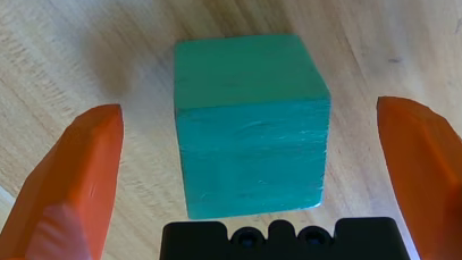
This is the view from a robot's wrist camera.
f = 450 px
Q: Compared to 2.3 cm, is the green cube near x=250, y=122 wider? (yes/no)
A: Yes.
